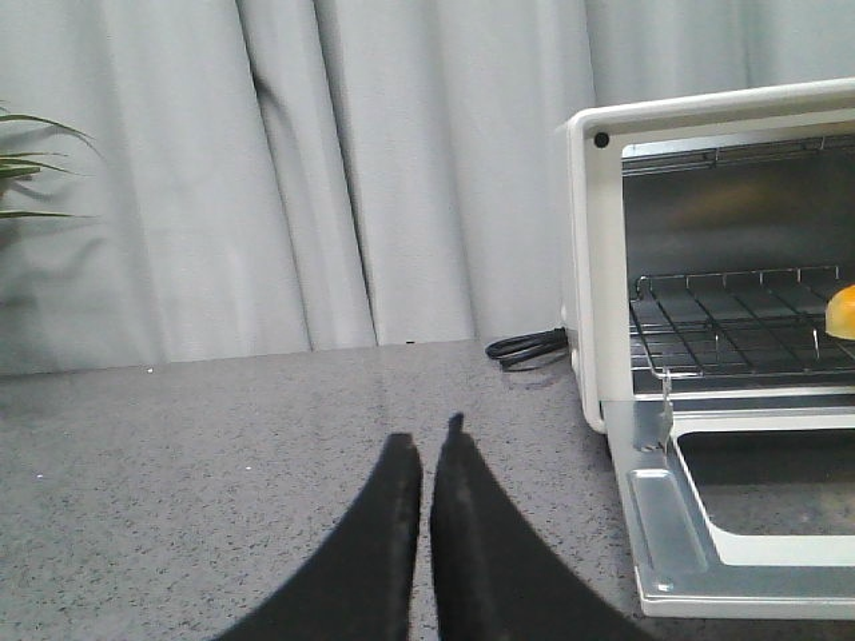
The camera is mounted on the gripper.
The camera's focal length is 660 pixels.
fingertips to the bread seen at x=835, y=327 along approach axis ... 7.8 inches
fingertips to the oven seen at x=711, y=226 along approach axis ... 14.3 inches
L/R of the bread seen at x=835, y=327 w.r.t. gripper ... right
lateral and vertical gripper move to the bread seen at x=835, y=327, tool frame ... right 8.0 inches, down 2.3 inches
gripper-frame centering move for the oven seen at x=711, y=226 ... right 8.2 inches, down 2.0 inches
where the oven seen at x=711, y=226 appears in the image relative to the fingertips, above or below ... above
